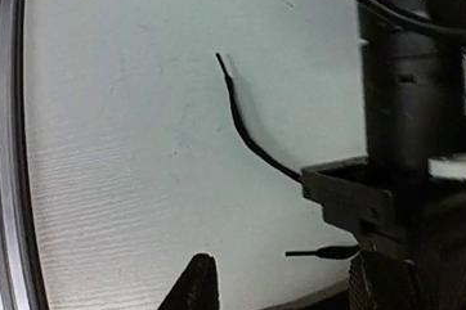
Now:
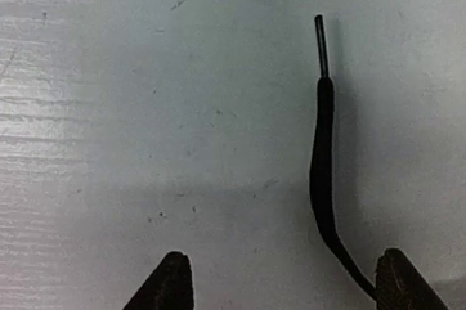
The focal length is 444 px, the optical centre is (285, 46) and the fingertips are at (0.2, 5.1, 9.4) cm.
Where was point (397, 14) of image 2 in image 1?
[256, 46]
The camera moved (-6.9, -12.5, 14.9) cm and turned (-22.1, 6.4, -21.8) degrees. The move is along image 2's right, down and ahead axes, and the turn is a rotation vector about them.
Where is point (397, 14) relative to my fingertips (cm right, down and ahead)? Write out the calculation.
Match in image 1: (256, 46)
Lens distortion: small
Corrected for the turn = (256, 46) rotated by (22.1, -6.4, 21.8) degrees = (239, -154)
Shift in y = -154 - 14 = -168 px
Pixels from centre = -154 - 46 = -200 px
Depth = (focal length × move down - pixels from centre × move ahead) / shift = (444 × (-12.5) - (-200) × 14.9) / (-168) = (-5550 - (-2980)) / (-168) = -2570 / (-168) = 15.3 cm
Right of the camera = (x - centre x) × depth / focal length = (397 - 285) × 15.3 / 444 = 3.9 cm
Down from the camera = (y - centre y) × depth / focal length = (14 - 46) × 15.3 / 444 = -1.1 cm
From the fingertips = (right, down, depth) - fingertips = (3.9, -1.1, 15.3) - (0.2, 5.1, 9.4) = (3.7, -6.2, 5.9) cm
Between the fingers? no
